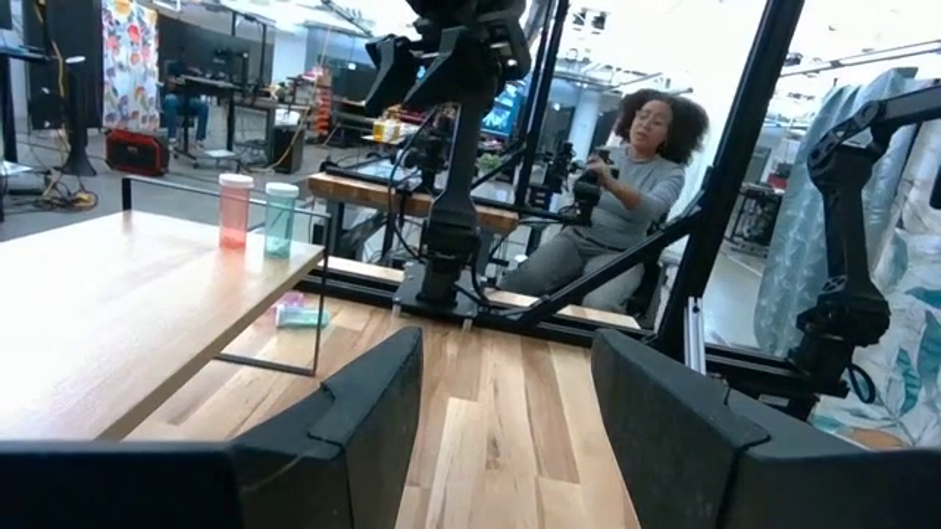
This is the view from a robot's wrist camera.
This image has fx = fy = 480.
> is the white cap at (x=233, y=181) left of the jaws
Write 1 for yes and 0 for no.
1
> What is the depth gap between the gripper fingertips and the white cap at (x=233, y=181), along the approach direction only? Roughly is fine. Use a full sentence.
Depth-wise, along the approach, the white cap at (x=233, y=181) lies in front of the fingers by 0.30 meters.
